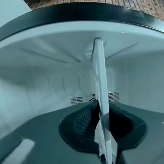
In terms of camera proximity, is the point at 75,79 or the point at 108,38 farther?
the point at 75,79

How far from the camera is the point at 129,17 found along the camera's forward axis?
0.033 metres

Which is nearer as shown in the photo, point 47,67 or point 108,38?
point 108,38

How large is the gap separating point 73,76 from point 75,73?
10 mm

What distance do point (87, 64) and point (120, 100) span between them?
0.201m

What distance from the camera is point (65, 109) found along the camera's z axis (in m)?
0.084

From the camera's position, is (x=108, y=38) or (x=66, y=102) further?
(x=66, y=102)

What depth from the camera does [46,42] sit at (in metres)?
0.074

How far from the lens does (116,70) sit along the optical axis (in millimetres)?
229

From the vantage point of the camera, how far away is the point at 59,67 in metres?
0.234

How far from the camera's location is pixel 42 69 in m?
0.244

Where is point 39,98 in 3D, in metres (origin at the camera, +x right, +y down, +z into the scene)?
(-0.168, 0.069, 0.272)

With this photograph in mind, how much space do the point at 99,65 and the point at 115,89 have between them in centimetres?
21.1

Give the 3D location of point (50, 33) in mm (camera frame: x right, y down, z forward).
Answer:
(-32, -43, 56)

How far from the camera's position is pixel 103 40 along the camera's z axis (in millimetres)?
69

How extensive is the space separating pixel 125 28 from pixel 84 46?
6.1 centimetres

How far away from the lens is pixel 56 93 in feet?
0.846
